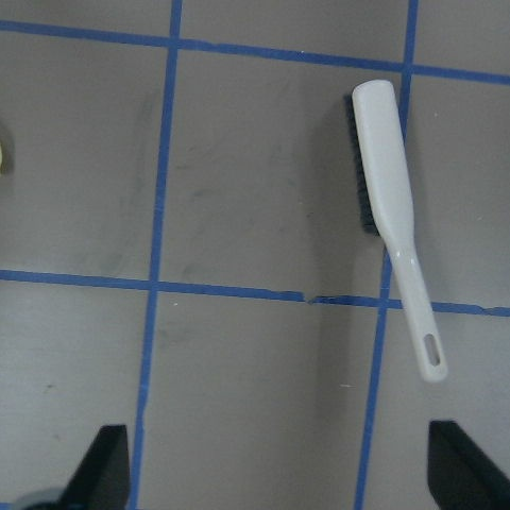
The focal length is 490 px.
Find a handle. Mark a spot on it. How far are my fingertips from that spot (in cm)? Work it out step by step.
Where the fingertips would meet: pixel (276, 436), depth ≈ 16.0 cm
Handle: pixel (418, 307), depth ≈ 45.6 cm
Forward = object depth - fingertip depth = 45.6 - 16.0 = 29.6 cm
Right of the fingertips ≈ 15.2 cm
Down from the fingertips ≈ -0.8 cm
Total distance = sqrt(forward^2 + right^2 + down^2) = sqrt(29.6^2 + 15.2^2 + (-0.8)^2) = 33.3 cm
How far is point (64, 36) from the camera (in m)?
0.475
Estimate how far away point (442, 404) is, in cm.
52.8
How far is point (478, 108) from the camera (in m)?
0.509
